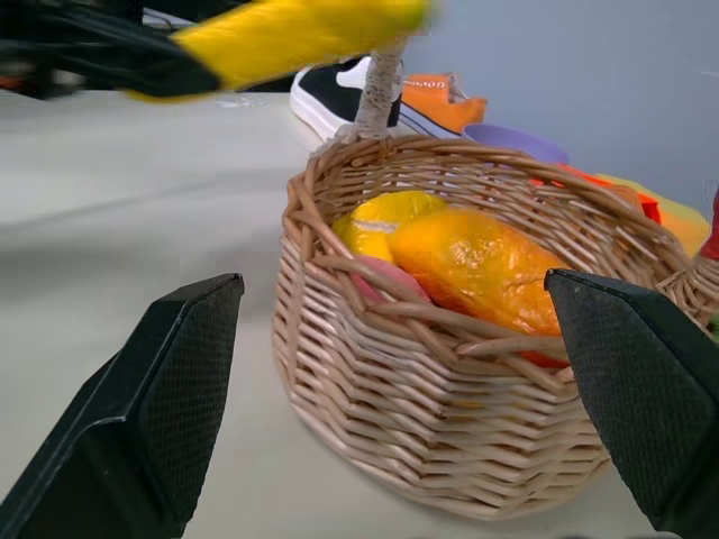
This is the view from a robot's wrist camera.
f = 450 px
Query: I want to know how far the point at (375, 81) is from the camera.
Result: Approximately 25.1 cm.
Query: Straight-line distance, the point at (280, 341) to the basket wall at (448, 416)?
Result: Approximately 9.6 cm.
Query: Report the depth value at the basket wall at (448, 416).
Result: Approximately 15.9 cm.
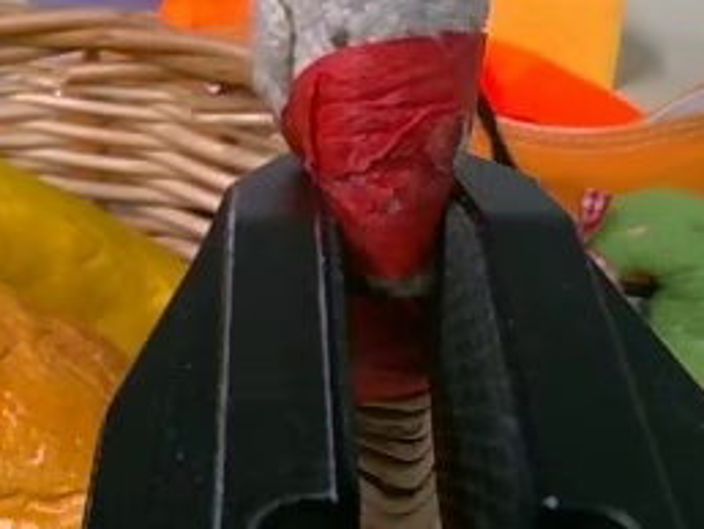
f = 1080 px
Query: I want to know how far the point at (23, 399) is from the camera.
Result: Approximately 14.9 cm.
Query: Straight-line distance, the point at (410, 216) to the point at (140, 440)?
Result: Approximately 2.9 cm.
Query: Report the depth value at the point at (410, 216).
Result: Approximately 8.3 cm.
